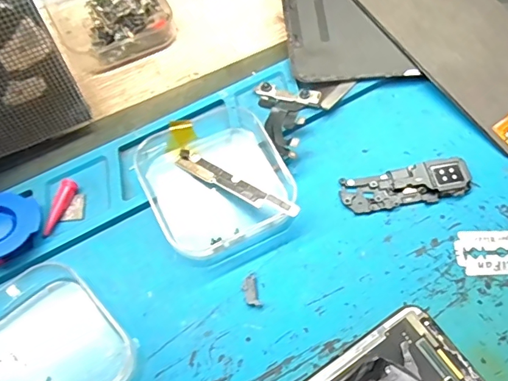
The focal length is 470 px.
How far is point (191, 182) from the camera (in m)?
0.209
